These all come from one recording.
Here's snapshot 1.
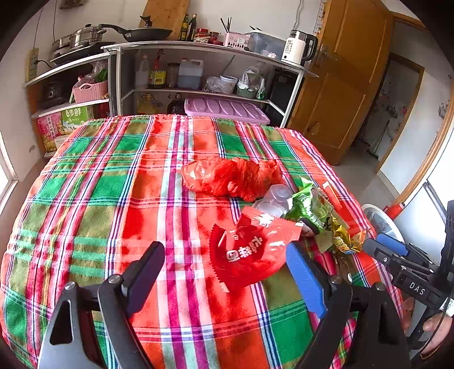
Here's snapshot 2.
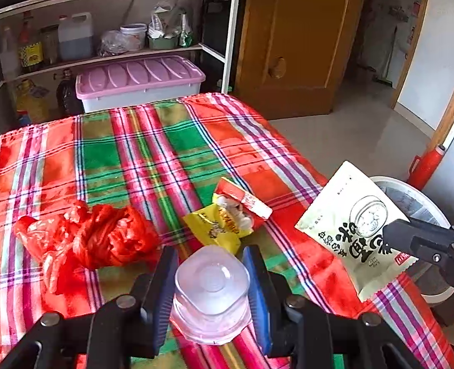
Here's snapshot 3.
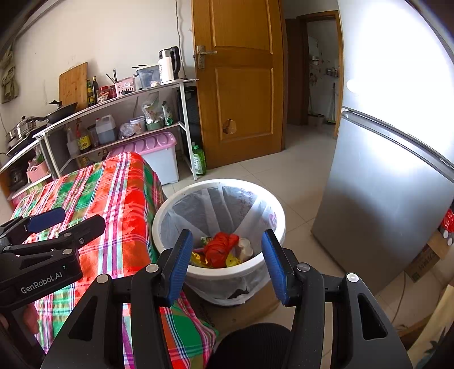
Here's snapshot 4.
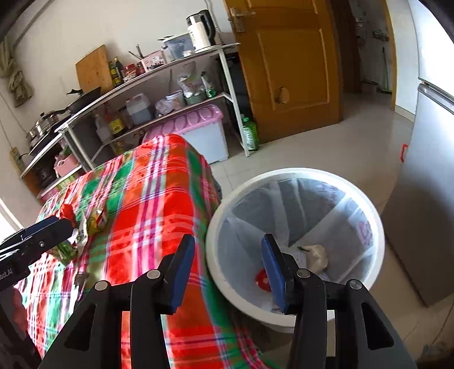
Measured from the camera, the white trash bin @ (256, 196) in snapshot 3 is 37.2 cm away.
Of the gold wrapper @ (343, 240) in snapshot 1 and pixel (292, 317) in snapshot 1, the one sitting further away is the gold wrapper @ (343, 240) in snapshot 1.
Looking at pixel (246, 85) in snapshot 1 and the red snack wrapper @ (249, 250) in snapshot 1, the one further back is pixel (246, 85) in snapshot 1.
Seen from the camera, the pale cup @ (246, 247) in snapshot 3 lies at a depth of 39.1 cm.
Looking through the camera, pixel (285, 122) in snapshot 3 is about 147.6 cm away.
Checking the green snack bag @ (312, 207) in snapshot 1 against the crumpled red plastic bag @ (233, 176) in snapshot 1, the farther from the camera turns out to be the crumpled red plastic bag.
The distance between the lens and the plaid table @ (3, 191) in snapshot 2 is 20.7 cm.
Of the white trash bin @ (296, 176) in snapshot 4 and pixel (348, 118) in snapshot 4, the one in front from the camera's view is the white trash bin @ (296, 176) in snapshot 4.
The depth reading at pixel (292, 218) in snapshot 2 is 23.9 cm.
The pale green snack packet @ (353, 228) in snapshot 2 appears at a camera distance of 14.7 cm.
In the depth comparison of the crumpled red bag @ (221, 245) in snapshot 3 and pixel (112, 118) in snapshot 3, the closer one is the crumpled red bag @ (221, 245) in snapshot 3.
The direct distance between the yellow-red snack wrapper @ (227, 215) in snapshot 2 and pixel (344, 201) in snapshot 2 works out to 9.5 cm.
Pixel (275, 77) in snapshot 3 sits 119.1 cm from the camera.
